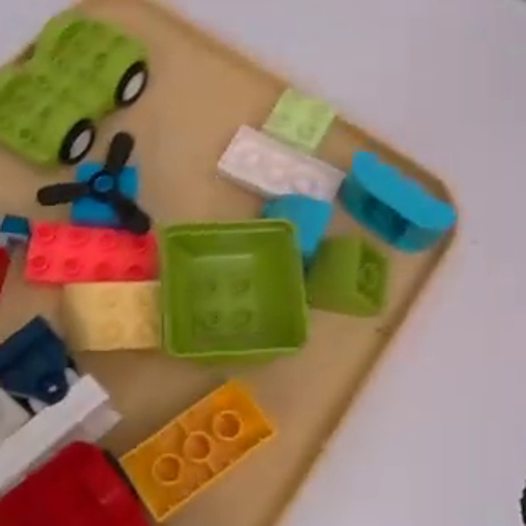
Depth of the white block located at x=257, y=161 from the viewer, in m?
0.371 m.
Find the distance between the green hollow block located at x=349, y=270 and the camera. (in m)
0.330 m.
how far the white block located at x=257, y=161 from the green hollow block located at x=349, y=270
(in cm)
8.5 cm.
